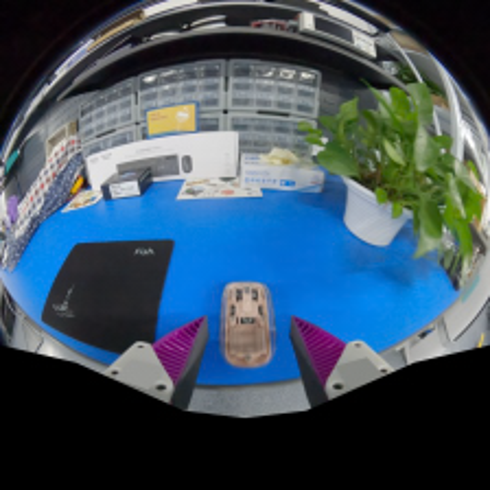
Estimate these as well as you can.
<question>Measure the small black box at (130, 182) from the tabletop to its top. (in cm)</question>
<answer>around 5.4 centimeters</answer>
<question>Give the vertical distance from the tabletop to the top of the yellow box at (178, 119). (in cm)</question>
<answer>around 22.1 centimeters</answer>
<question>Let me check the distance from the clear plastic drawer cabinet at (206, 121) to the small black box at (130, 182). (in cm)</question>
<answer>around 28.6 centimeters</answer>
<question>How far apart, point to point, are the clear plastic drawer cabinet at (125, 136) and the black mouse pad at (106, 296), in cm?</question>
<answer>around 54.3 centimeters</answer>
